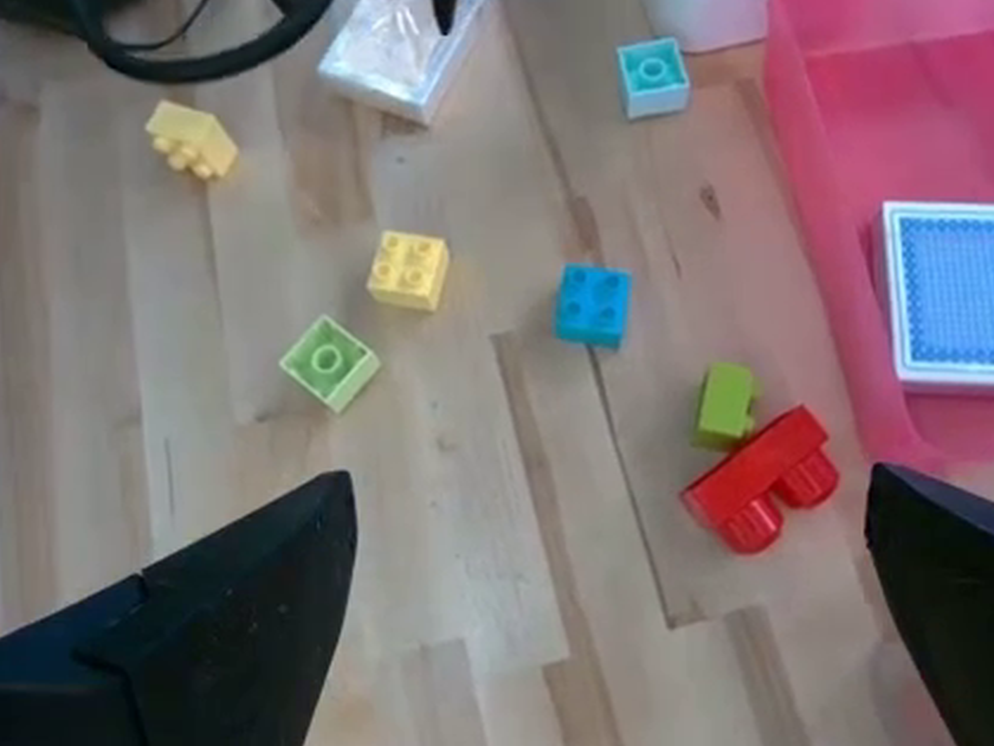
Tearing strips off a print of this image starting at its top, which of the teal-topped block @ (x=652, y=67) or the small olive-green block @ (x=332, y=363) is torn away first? the teal-topped block
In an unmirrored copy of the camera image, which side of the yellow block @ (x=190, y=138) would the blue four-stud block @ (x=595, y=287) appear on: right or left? right
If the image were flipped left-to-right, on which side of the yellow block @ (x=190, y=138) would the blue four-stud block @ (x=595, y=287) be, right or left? left
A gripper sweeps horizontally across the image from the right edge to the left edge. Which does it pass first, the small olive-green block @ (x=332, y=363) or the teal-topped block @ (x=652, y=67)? the teal-topped block
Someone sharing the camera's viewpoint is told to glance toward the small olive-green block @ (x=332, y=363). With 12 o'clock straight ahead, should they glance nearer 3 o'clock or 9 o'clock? 9 o'clock
